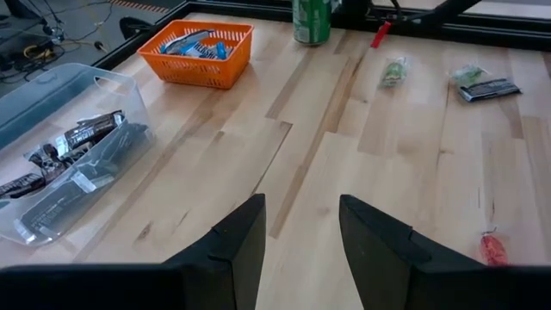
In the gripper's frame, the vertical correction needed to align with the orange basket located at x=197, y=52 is 6.0 centimetres up.
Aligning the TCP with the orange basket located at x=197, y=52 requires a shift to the left.
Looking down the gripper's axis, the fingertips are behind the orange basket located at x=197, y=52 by 34.8 centimetres.
